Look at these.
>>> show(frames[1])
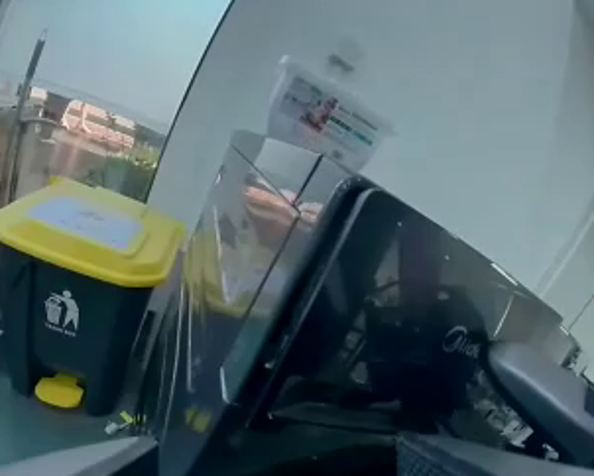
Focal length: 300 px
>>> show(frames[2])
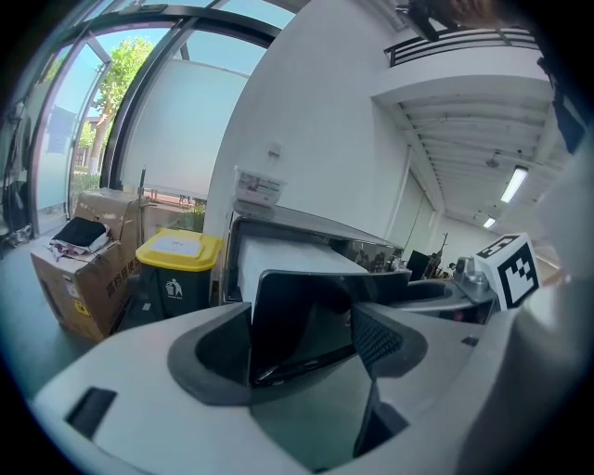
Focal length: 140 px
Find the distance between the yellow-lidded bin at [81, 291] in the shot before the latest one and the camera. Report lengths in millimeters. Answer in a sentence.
I'd say 485 mm.
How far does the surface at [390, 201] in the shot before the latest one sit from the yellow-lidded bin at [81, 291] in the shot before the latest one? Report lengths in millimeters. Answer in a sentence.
My estimate is 593 mm.
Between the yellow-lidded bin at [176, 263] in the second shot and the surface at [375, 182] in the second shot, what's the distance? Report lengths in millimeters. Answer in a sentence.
The distance is about 1964 mm.
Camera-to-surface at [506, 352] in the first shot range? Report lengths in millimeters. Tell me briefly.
126 mm.
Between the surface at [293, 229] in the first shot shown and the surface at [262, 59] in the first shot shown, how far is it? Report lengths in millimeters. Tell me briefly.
Around 891 mm.
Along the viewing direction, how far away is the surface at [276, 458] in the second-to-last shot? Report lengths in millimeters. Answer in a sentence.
Its depth is about 124 mm.
